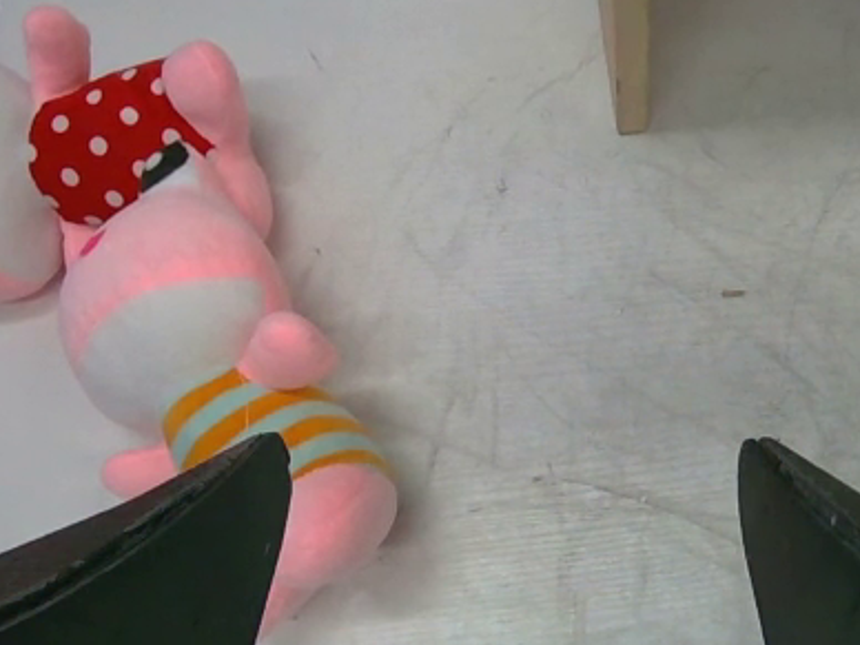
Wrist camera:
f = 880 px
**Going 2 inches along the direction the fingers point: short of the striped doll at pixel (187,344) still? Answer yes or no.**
Yes.

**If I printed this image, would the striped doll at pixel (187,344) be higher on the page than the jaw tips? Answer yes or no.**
Yes.

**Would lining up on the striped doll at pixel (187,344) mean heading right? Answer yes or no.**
No.

